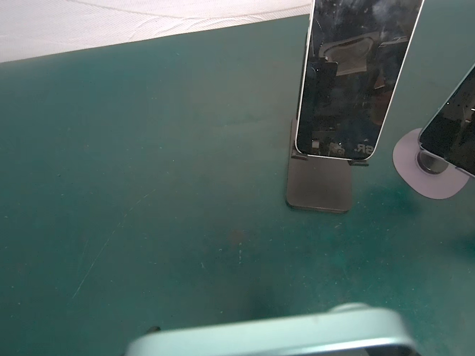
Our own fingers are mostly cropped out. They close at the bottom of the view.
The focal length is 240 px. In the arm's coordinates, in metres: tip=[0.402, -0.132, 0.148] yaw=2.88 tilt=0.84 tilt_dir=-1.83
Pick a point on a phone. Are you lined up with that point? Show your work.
Phone: at (263, 343)
Where the gripper would land if lowered straight down: (265, 344)
Error right in the image ≈ -0.001 m
Error up in the image ≈ 0.006 m
Image right, in the arm's axes = (cos(yaw), sin(yaw)) = (cos(2.88), sin(2.88)) = (-0.966, 0.259)
Image up, in the arm's axes = (-sin(yaw), cos(yaw)) = (-0.259, -0.966)
Move = error right · image right + error up · image up = -0.001 · (-0.966, 0.259) + 0.006 · (-0.259, -0.966) = (-0.001, -0.006) m
Goal = tip + move = (0.402, -0.132) + (-0.001, -0.006) = (0.401, -0.138) m
Distance to move = √((-0.001)² + (-0.006)²) = 0.006 m
Lined up (within 0.02 m)? 0.006 < 0.02, so yes
